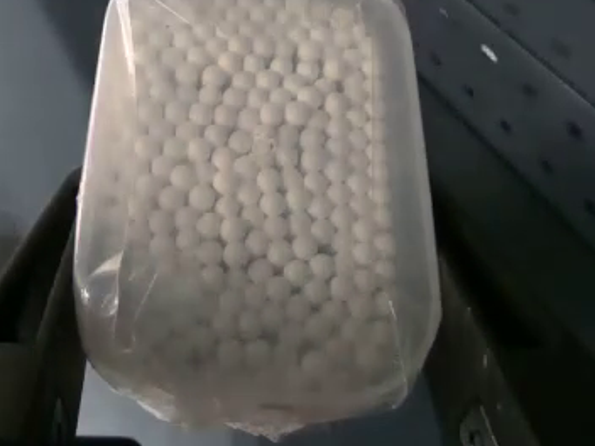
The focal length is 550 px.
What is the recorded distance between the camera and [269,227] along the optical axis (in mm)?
89

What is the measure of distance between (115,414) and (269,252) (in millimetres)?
142

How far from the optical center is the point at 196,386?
0.267ft

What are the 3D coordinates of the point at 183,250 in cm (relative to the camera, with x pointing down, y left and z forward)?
(0.4, 1.8, 8.6)

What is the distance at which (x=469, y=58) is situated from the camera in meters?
0.255

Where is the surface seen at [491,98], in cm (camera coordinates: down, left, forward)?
(-5.3, -8.0, 25.3)

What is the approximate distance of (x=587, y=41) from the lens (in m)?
0.212

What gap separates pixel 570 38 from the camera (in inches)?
8.51

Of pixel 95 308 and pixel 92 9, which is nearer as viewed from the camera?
pixel 95 308

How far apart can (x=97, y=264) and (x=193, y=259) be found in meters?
0.015

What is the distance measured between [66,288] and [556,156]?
0.206m

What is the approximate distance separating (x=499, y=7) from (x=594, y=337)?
0.432ft

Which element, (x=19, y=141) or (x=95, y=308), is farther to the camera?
(x=19, y=141)

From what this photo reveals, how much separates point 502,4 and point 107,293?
8.24 inches

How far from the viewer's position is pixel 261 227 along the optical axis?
0.089 meters

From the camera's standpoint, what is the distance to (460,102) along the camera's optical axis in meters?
0.267

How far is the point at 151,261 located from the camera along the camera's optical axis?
0.278 ft

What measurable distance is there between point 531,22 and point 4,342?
0.713 ft

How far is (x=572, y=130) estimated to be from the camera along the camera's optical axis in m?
0.230

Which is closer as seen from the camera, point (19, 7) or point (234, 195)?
point (234, 195)

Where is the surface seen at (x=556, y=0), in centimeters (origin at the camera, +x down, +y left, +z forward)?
(-8.0, -9.1, 21.5)
